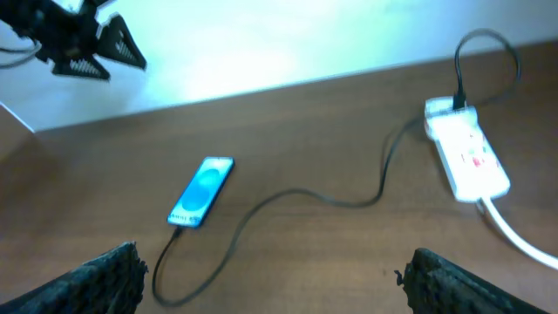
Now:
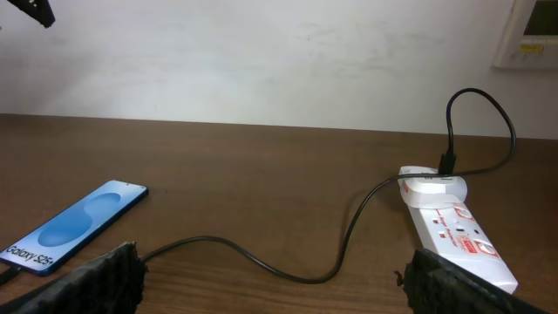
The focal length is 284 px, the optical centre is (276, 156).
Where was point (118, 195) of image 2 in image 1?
[216, 170]
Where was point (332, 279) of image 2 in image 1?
[377, 201]
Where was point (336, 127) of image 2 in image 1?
[367, 70]
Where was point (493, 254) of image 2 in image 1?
[495, 163]
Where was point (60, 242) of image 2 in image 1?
[196, 207]
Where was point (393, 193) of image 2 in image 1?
[421, 126]
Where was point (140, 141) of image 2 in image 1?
[211, 121]
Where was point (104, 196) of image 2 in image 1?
[207, 172]
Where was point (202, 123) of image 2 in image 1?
[252, 92]
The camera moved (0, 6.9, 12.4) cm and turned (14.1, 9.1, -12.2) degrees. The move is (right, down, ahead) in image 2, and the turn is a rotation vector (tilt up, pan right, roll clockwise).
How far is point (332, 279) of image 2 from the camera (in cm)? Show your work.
Match in image 1: (377, 201)
Lens distortion: small
With the camera's turn undone = (377, 201) rotated by (-14.1, -9.1, 12.2) degrees = (315, 290)
Disparity in x = 315 - 332 = -17 px
Pixels from centre = 315 - 276 = 39 px
Depth = (focal length · move right - pixels from centre · move ahead) / disparity = (284 · 0 - 39 · 12.4) / (-17) = (0 - 483.6) / (-17) = -483.6 / (-17) = 28.4 cm
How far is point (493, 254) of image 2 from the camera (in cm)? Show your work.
Match in image 1: (495, 163)
Lens distortion: small
With the camera's turn undone = (495, 163) rotated by (-14.1, -9.1, 12.2) degrees = (427, 270)
Disparity in x = 427 - 493 = -66 px
Pixels from centre = 427 - 276 = 151 px
Depth = (focal length · move right - pixels from centre · move ahead) / disparity = (284 · 0 - 151 · 12.4) / (-66) = (0 - 1872.4) / (-66) = -1872.4 / (-66) = 28.4 cm
